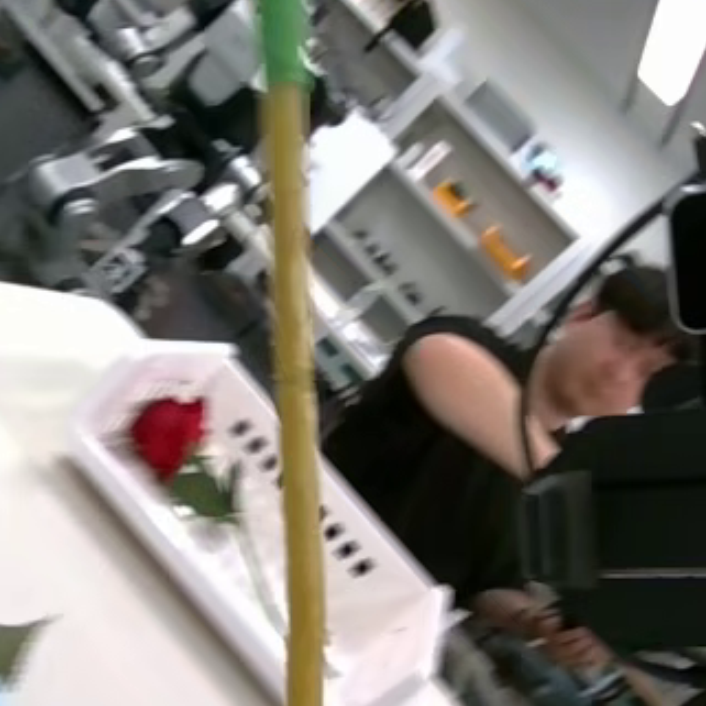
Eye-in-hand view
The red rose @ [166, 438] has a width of 8 centimetres.
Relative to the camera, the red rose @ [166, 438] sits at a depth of 80 centimetres.
